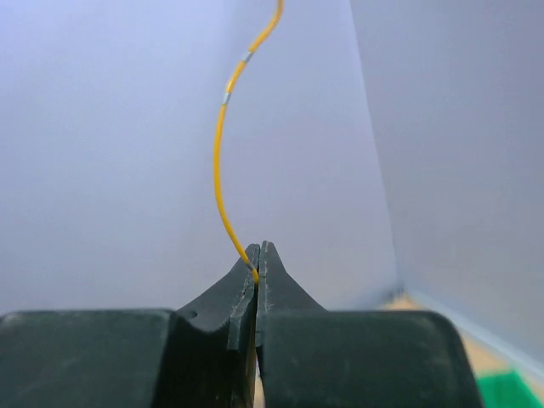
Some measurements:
### Could you tell me how far apart pixel <130, 130> and pixel <128, 354> really are? [m] Roughly is fine.
0.54 m

### Please report the distance between the lens and pixel <248, 116>. [m] Roughly is fine.
0.58 m

### Are the camera and pixel <355, 165> separated by more than 2 m? Yes or no?
no

